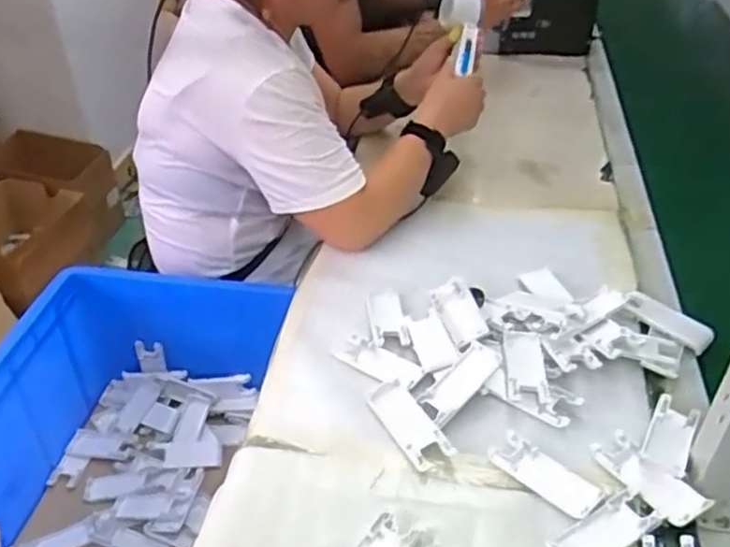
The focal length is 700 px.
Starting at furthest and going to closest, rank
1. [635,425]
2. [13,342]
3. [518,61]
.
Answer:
[518,61] → [13,342] → [635,425]

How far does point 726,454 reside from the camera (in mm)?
594

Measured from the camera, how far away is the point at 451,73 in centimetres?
103.2

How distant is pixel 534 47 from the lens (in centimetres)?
151.0

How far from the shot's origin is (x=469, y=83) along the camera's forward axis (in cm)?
102.1

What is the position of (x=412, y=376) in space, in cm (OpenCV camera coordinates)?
(4.8, 10.7, 72.3)

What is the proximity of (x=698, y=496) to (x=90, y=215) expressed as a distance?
191.4 cm

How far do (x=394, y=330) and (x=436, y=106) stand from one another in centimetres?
44.1

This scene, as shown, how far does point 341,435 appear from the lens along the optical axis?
26.25 inches

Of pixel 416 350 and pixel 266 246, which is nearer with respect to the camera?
pixel 416 350

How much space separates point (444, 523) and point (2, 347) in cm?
56.8

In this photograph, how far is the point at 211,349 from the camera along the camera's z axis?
40.13 inches

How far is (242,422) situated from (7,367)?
33.8 centimetres

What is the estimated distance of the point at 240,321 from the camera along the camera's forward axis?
986 mm

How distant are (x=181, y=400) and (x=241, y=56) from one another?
0.501 meters

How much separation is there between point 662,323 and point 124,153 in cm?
159.9

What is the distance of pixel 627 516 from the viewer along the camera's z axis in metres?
0.600

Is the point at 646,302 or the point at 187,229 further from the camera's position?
the point at 187,229

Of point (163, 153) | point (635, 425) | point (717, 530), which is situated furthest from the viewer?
point (163, 153)

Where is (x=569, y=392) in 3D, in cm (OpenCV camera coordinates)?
(20.5, 12.1, 71.1)

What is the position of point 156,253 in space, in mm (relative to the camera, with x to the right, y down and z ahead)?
(-309, -28, 1034)

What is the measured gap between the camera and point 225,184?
3.108 feet

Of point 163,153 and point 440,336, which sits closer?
point 440,336
